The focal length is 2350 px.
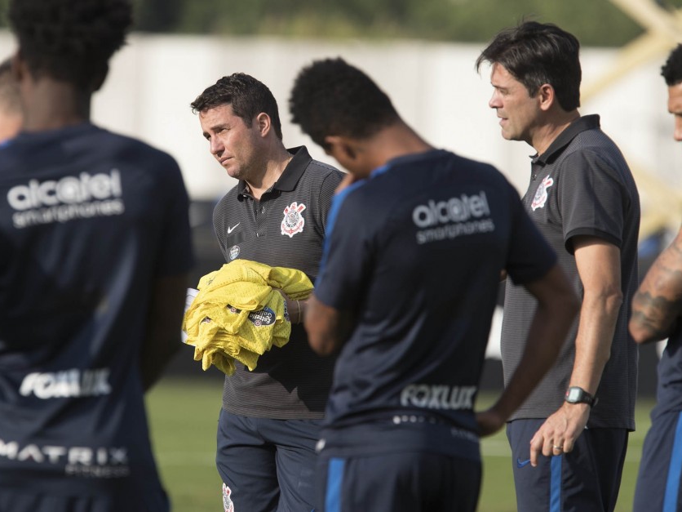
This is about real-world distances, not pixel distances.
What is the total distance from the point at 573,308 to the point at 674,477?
2.85 feet

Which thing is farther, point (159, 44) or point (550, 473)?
point (159, 44)

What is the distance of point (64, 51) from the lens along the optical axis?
658 centimetres

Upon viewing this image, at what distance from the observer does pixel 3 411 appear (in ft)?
21.4

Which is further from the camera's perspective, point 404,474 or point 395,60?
point 395,60

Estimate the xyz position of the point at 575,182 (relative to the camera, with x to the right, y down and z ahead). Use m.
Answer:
(0.93, -0.29, 9.31)

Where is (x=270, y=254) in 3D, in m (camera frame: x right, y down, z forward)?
(-0.33, -0.01, 11.11)

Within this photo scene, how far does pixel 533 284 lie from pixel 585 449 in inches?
72.4

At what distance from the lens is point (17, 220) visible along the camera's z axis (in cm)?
639

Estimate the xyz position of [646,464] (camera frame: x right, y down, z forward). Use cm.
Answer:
(109, 74, 841)

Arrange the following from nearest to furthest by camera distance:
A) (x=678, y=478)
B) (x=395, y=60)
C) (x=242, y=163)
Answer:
1. (x=678, y=478)
2. (x=242, y=163)
3. (x=395, y=60)

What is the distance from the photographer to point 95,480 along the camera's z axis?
6.55 m

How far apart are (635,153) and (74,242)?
138 feet

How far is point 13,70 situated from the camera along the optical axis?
22.1 ft

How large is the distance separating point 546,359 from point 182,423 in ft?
58.9

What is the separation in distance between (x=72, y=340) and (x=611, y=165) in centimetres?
346

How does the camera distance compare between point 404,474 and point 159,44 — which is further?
point 159,44

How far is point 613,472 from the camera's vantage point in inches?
372

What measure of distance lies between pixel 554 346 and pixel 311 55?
4442 cm

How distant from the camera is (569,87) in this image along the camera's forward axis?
389 inches

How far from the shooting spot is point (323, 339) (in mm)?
7265

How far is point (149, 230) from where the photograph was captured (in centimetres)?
672

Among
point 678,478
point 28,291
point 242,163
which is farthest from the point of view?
point 242,163
